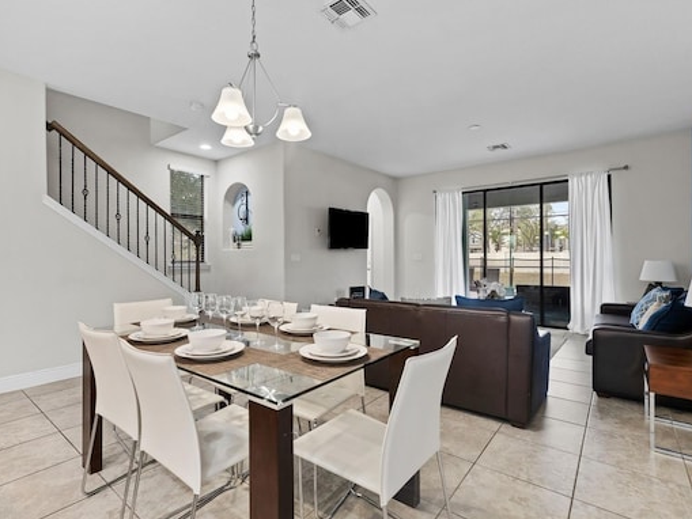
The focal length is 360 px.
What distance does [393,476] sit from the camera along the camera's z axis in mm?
1209

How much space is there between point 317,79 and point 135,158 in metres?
3.09

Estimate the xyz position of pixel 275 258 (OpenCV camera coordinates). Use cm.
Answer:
(-100, 0, 502)

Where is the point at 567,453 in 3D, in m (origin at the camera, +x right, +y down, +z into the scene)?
(1.36, 1.19, 2.22)

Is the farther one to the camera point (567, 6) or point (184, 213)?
point (184, 213)

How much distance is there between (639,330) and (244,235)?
495 cm

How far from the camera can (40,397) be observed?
2950 mm

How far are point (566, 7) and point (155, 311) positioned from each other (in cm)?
342

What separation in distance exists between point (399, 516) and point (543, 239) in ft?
18.3

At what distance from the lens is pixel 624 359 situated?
9.66 feet

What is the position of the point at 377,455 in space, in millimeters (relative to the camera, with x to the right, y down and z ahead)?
(120, 768, 1387)

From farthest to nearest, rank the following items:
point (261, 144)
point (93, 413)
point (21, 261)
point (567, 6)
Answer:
point (261, 144) > point (21, 261) > point (567, 6) > point (93, 413)

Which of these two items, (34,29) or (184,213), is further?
(184,213)

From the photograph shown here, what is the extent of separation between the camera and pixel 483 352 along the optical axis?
264cm

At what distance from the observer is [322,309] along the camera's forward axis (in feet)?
7.67

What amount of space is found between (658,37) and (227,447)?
3896 mm

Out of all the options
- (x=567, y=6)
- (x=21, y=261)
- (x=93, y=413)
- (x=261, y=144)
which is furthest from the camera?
(x=261, y=144)

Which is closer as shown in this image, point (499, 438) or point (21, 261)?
point (499, 438)

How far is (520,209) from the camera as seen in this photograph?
628cm

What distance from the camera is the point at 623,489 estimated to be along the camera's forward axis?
187 centimetres

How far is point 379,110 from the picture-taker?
4001mm

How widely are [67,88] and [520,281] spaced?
6.72 m

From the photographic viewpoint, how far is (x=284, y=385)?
1.20 meters
